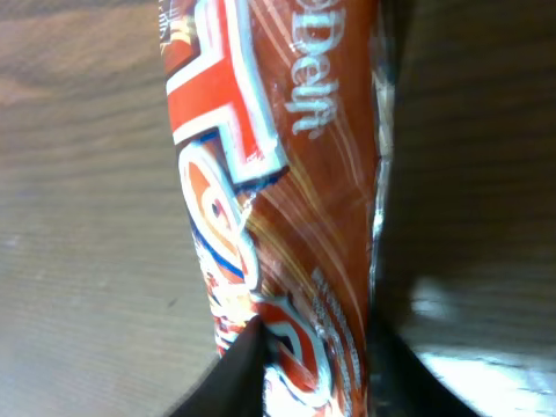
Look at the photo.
The TCP, moving up or down in the tool frame to center on the packet at (269, 58), needs to go 6.7 cm up.
Centering the tool tip on the packet at (269, 58) calls for a sideways translation of 0.6 cm to the left.
